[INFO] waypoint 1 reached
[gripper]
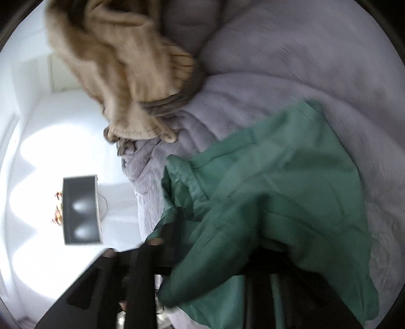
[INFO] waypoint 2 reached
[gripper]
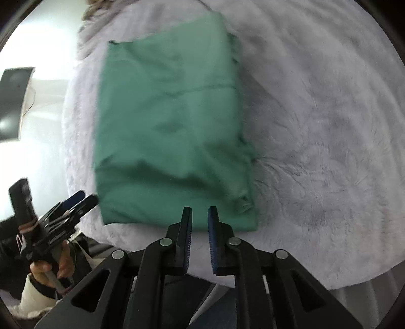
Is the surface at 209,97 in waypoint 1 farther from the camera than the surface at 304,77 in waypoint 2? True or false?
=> True
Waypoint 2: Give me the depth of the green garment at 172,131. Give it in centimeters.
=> Roughly 14.4 cm
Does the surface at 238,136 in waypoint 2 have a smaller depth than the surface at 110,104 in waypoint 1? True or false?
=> True
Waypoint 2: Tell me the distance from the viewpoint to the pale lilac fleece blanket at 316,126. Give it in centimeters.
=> Roughly 10.5 cm
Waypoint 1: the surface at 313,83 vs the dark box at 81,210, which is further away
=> The dark box at 81,210
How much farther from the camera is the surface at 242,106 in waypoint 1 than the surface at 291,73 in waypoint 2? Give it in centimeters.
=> 5.8 cm
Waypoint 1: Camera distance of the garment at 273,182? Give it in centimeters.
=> Roughly 13.3 cm
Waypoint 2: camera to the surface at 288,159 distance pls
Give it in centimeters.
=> Roughly 12.1 cm
